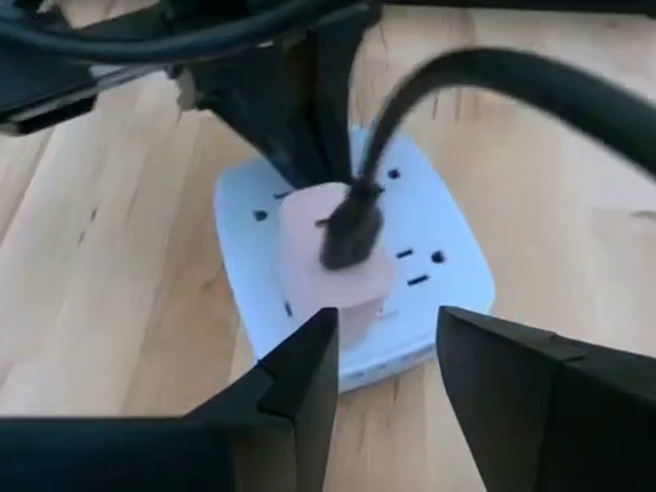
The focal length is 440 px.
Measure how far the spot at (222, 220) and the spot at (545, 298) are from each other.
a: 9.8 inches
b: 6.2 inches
b
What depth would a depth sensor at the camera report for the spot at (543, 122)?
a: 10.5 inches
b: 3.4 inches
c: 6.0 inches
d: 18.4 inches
a
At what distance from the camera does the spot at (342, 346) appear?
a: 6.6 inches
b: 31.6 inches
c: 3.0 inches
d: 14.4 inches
a
